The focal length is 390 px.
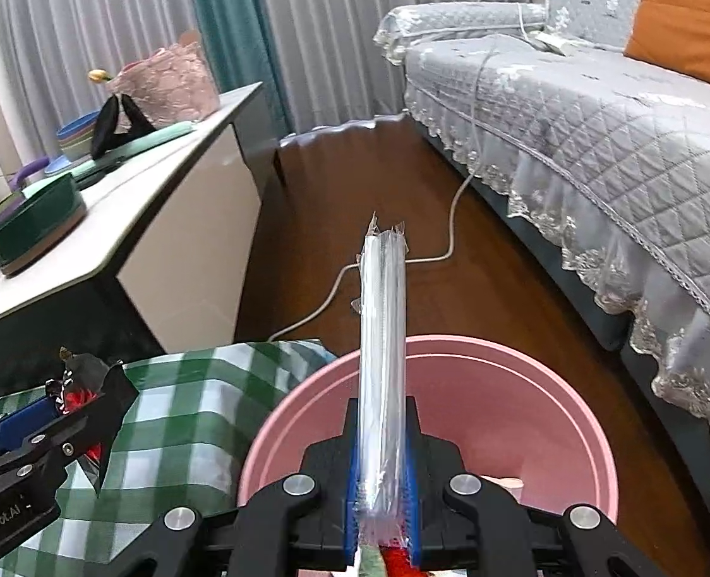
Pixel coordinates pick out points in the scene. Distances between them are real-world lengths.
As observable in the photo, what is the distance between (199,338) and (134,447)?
18.7 cm

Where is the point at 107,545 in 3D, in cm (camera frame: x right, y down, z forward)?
(-16.6, 16.1, 17.3)

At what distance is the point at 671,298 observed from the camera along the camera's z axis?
316 mm

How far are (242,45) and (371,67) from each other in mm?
667

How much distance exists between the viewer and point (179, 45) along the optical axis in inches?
24.67

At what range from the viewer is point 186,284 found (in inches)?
16.06

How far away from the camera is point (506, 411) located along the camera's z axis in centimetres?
29.6

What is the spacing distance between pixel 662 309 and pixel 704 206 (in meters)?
0.139

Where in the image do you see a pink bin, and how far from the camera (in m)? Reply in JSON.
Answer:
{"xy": [539, 409], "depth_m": 0.263}

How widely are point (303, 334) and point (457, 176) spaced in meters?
0.763

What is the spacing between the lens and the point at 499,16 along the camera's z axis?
1210mm

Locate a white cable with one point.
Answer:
(451, 236)

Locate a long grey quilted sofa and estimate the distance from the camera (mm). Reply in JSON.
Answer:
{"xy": [665, 156], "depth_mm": 284}

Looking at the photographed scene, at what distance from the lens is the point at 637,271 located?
14.69 inches

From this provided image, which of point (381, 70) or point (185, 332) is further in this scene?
point (381, 70)

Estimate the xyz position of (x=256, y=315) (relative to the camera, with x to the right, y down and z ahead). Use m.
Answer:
(-0.215, 0.056, 0.829)

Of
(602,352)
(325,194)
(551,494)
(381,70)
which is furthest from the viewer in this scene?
(381,70)

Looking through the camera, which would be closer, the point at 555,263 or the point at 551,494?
the point at 551,494

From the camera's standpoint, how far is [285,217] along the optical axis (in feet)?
3.933

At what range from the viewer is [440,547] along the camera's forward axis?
0.059m
